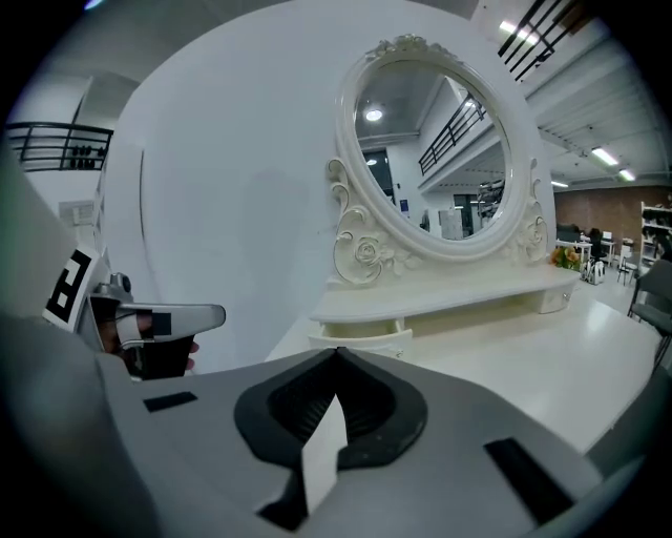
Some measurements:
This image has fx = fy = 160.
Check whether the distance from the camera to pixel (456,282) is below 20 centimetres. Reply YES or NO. NO.
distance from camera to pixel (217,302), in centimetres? 53.6 centimetres.
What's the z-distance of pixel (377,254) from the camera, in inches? 13.6 inches.
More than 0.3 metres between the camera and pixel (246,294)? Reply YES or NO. YES.
